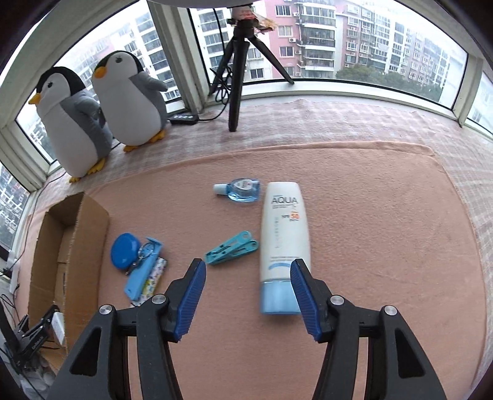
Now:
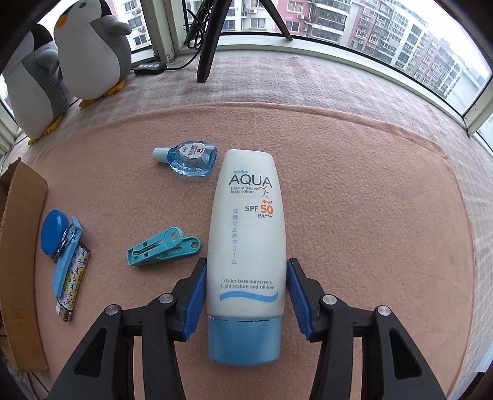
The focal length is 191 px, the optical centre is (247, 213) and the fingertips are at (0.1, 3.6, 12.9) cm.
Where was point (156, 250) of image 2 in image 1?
[231, 248]
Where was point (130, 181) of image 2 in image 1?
[197, 208]
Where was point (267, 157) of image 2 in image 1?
[294, 184]
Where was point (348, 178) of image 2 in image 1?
[349, 190]
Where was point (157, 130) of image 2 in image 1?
[210, 172]
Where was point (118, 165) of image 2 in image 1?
[183, 197]
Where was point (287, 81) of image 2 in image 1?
[297, 123]
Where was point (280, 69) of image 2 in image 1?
[290, 113]
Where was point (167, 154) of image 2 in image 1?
[225, 188]
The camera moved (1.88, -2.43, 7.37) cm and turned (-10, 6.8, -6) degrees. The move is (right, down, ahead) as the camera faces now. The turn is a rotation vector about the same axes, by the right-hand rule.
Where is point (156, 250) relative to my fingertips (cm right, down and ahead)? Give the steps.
In image 1: (231, 248)
Lens distortion: too large to triangulate
Depth by eye ≈ 10.7 cm
Right of the camera ≈ -5.6 cm
Down from the camera ≈ 2.3 cm
Offset = (right, down, depth) − fingertips = (-5.6, 2.3, 10.7) − (0.1, 3.6, 12.9) = (-5.7, -1.3, -2.2) cm
Is that point where the fingertips would close? no
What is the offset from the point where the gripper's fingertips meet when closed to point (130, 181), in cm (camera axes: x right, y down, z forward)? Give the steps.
In image 1: (197, 208)
Lens distortion: too large to triangulate
Depth by eye ≈ 14.7 cm
Right of the camera ≈ -10.6 cm
Down from the camera ≈ -3.0 cm
Offset = (right, down, depth) − fingertips = (-10.6, -3.0, 14.7) − (0.1, 3.6, 12.9) = (-10.7, -6.6, 1.8) cm
Is that point where the fingertips would close? no
